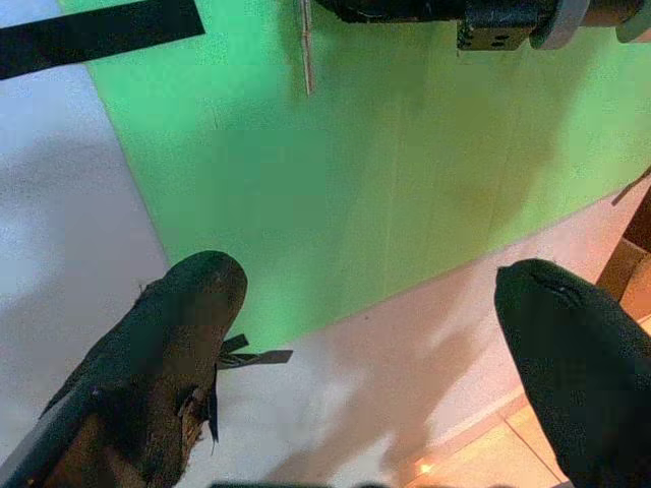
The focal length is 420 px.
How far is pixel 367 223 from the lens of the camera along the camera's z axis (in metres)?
0.317

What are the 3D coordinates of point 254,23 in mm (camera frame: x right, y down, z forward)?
(-35, -110, 197)

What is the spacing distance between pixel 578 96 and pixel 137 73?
1.156ft

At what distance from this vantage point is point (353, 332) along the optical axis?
40.0 centimetres

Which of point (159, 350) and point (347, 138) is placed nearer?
point (159, 350)

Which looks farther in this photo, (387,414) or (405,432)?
(405,432)

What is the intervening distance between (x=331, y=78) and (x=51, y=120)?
0.460 feet

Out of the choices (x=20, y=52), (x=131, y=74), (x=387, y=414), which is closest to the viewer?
(x=20, y=52)

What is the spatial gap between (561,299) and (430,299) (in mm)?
367

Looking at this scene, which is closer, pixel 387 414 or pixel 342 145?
pixel 342 145

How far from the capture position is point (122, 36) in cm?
17.4

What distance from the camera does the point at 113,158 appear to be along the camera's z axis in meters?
0.201

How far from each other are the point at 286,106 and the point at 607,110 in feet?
1.106

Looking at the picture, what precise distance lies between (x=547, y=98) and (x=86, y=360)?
375mm

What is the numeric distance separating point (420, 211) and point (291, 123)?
0.488 feet

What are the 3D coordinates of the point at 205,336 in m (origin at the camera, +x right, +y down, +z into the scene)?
(-0.024, 0.017, 0.080)

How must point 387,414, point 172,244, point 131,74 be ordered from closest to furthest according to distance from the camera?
point 131,74, point 172,244, point 387,414

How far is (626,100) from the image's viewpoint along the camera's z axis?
0.392 m

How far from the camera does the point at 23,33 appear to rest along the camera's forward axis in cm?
15.9

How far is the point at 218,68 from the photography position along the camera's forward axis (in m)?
0.201

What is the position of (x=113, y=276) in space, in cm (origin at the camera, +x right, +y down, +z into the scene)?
(-12.5, 1.5, 23.9)

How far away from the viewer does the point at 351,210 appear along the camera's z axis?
0.300 m

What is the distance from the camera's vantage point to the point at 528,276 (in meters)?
0.089
